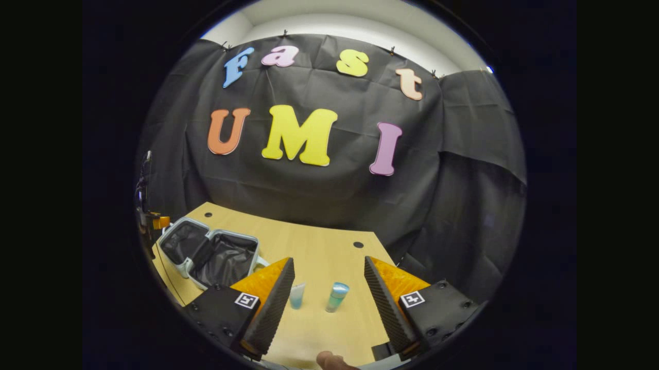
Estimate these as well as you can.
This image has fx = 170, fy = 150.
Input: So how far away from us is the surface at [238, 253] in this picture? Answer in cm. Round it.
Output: 48 centimeters
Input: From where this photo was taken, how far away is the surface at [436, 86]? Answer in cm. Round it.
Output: 82 centimeters
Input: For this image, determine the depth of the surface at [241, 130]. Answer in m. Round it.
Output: 0.77 meters
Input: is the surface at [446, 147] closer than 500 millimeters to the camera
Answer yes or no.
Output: no
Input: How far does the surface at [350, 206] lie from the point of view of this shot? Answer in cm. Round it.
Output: 88 centimeters
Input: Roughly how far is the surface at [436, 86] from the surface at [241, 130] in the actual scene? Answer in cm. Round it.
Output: 144 centimeters
